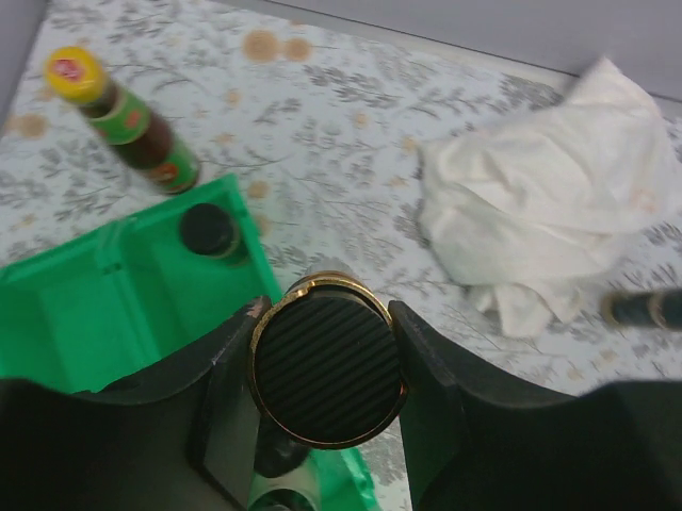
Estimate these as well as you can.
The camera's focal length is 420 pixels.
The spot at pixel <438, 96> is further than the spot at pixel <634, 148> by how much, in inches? 2.5 inches
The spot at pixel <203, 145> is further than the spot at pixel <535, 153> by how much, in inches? 2.4 inches
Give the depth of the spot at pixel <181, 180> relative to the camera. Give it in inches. 15.7 inches
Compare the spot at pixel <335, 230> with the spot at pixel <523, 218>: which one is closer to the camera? The spot at pixel <523, 218>
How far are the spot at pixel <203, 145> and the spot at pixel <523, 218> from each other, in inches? 12.8 inches
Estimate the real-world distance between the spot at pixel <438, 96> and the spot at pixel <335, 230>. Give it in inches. 7.4 inches
